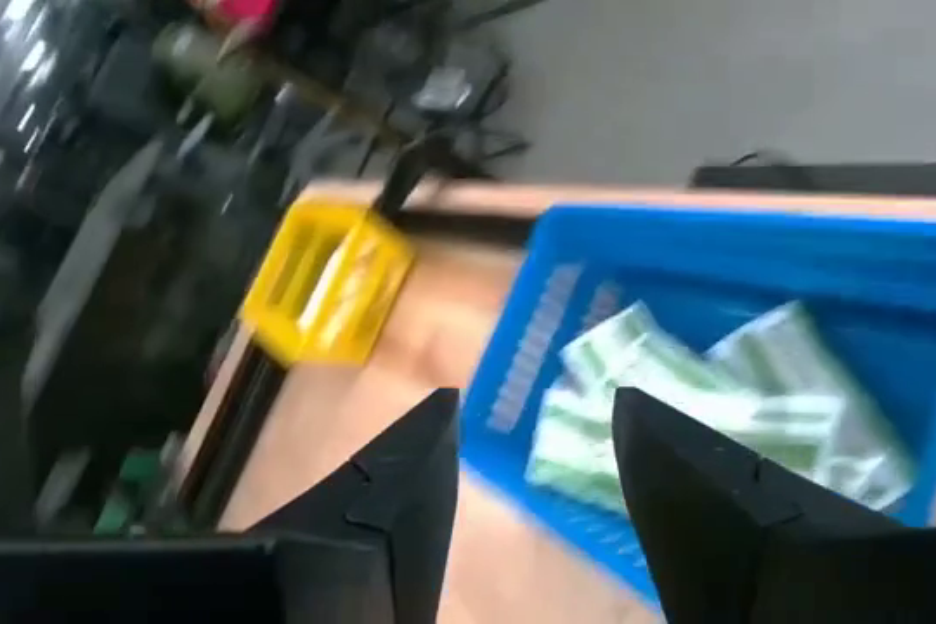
the blue bin at <905, 286> is the destination; in depth from the camera, the yellow bin at <344, 288> goes closer
If the yellow bin at <344, 288> were picked up and set down at the blue bin at <905, 286>, it would have traveled across the image to the right.
